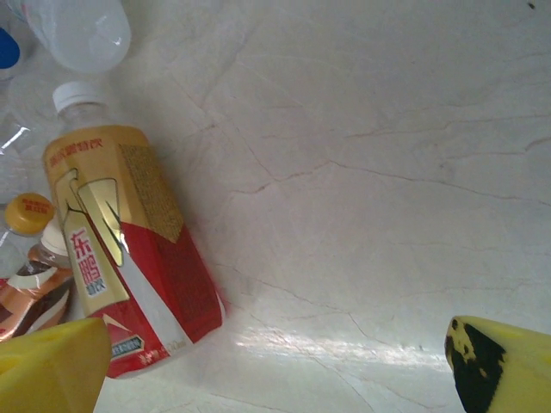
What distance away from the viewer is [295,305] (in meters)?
0.206

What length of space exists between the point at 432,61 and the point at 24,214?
289 mm

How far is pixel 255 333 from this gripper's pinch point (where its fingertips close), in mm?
136

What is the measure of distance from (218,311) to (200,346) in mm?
51

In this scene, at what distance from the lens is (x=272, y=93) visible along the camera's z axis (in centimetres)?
20.3

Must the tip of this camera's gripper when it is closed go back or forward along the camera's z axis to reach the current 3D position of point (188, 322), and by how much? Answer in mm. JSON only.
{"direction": "forward", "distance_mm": 90}

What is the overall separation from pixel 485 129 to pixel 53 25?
23.8 centimetres

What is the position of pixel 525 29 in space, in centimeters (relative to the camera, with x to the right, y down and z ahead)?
(11.3, -7.9, 15.0)

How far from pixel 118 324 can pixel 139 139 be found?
4.36 inches

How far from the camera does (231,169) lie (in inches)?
8.60

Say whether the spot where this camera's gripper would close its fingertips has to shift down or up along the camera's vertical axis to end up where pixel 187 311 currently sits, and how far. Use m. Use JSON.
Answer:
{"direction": "down", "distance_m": 0.022}

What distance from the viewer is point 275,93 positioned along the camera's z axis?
202 millimetres

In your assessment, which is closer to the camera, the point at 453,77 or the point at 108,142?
the point at 453,77

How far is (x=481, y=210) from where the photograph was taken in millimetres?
161

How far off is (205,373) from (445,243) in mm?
182

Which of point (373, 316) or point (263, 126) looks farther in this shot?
point (263, 126)

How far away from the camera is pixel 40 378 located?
0.068 metres

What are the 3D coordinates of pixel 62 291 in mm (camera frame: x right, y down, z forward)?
(-170, 68, 273)

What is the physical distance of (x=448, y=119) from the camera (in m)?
0.165

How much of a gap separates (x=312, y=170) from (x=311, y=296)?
74 mm

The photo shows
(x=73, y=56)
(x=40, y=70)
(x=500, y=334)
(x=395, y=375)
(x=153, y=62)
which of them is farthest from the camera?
(x=40, y=70)

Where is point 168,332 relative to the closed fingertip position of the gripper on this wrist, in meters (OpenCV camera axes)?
(-0.055, 0.030, 0.081)

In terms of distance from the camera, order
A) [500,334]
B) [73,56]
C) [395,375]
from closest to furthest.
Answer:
1. [500,334]
2. [395,375]
3. [73,56]

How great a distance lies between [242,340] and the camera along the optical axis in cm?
22.4

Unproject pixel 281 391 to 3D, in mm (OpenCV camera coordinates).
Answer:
(7, 117, 214)

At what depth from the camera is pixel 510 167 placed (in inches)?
6.11

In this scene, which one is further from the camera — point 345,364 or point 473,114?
point 345,364
